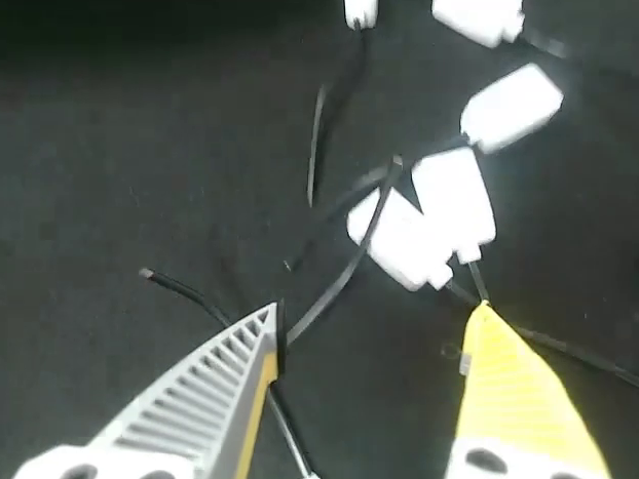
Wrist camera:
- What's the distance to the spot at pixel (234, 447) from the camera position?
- About 8.7 cm.
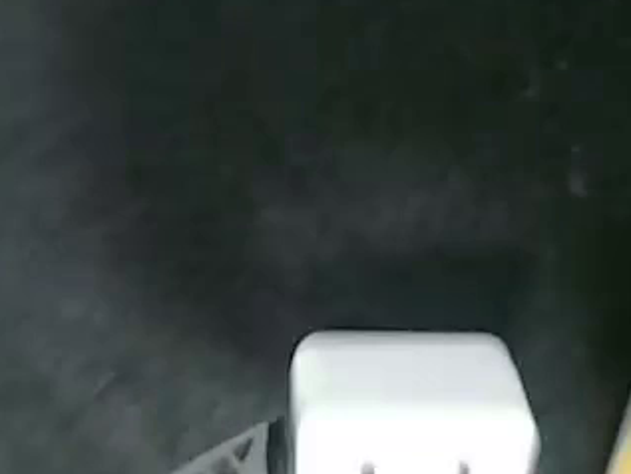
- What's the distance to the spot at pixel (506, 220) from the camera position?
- About 11.9 cm.
